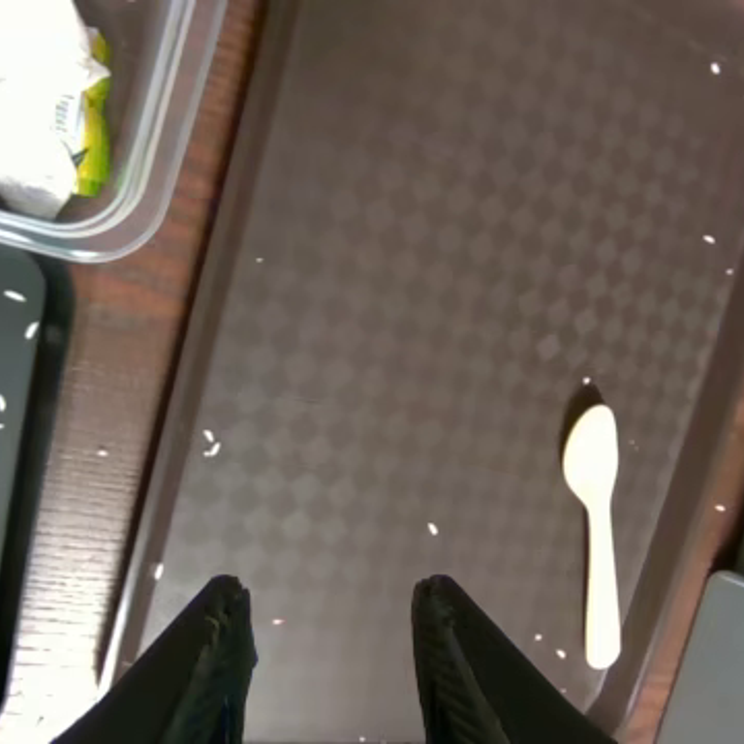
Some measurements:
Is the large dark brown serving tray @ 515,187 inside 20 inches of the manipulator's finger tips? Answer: yes
